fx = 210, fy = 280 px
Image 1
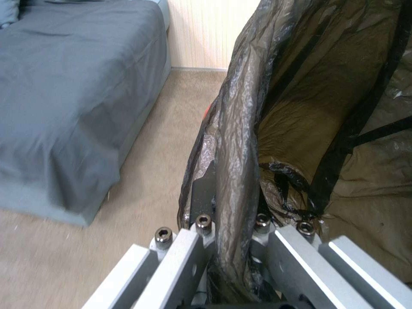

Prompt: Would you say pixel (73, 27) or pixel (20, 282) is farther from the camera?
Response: Between pixel (73, 27) and pixel (20, 282), the one lying at greater depth is pixel (73, 27).

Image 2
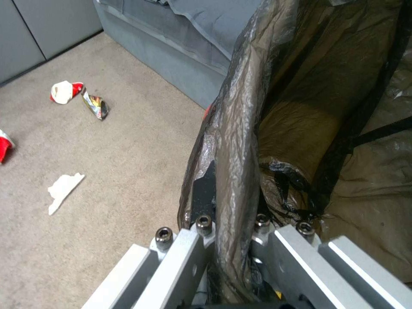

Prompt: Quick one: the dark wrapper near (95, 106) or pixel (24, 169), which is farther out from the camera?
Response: Between pixel (24, 169) and the dark wrapper near (95, 106), the more distant from the lens is the dark wrapper near (95, 106).

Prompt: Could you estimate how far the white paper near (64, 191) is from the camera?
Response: By my estimate, the white paper near (64, 191) is 72.4 centimeters from the camera.

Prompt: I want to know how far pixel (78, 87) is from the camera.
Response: The distance between the lens and pixel (78, 87) is 105.6 centimeters.

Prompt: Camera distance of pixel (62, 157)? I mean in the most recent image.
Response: Pixel (62, 157) lies at roughly 81.7 centimeters from the camera.

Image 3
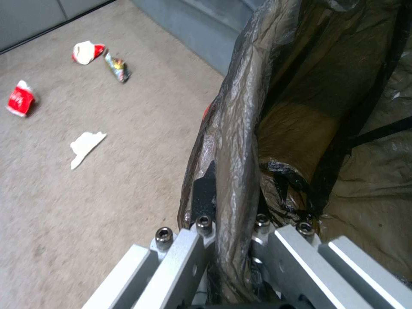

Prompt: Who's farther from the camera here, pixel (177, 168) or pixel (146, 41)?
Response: Ranking pixel (177, 168) and pixel (146, 41) by depth, the farther comes out as pixel (146, 41).

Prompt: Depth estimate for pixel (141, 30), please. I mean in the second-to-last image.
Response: Measured from the camera, pixel (141, 30) is 92.3 centimeters away.

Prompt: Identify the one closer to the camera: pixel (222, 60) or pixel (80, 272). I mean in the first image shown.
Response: Of pixel (80, 272) and pixel (222, 60), the one nearer the lens is pixel (80, 272).

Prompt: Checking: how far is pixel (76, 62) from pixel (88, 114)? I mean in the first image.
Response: The 3D distance between pixel (76, 62) and pixel (88, 114) comes to 14.9 centimeters.

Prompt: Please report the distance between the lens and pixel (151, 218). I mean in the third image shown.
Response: Seen from the camera, pixel (151, 218) lies at a depth of 57.3 centimeters.

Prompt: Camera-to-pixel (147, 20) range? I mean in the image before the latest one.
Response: The camera sees pixel (147, 20) at a depth of 81.8 centimeters.

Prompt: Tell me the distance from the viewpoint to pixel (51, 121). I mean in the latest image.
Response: Relative to the camera, pixel (51, 121) sits at a depth of 81.7 centimeters.

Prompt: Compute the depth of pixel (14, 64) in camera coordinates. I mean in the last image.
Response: The z-distance from the camera to pixel (14, 64) is 107.7 centimeters.

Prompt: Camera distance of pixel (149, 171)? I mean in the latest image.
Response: The distance from the camera to pixel (149, 171) comes out to 65.7 centimeters.

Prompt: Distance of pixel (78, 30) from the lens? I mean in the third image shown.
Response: The depth of pixel (78, 30) is 122.4 centimeters.

